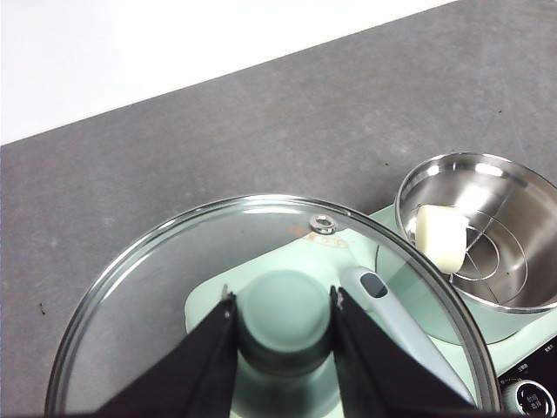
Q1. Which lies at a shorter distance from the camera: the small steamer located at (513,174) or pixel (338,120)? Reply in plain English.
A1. Pretty sure it's the small steamer located at (513,174).

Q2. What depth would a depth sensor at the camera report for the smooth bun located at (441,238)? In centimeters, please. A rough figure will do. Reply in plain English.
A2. Looks like 34 centimeters.

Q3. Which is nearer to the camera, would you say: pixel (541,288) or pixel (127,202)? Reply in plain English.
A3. The nearer one is pixel (541,288).

